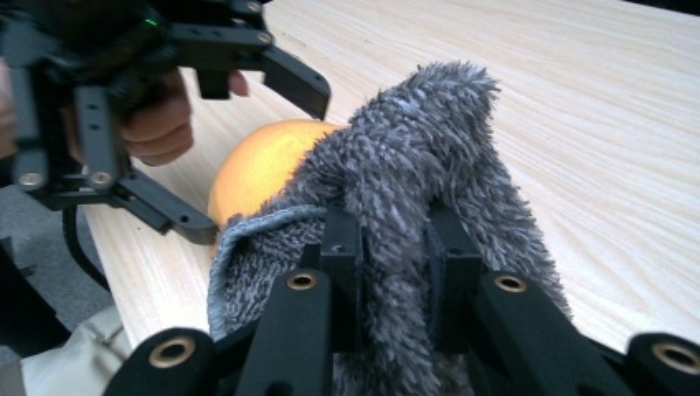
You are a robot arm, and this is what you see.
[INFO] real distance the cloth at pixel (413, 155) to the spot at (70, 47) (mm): 152
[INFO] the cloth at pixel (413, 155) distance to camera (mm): 81
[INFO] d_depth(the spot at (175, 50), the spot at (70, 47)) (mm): 23
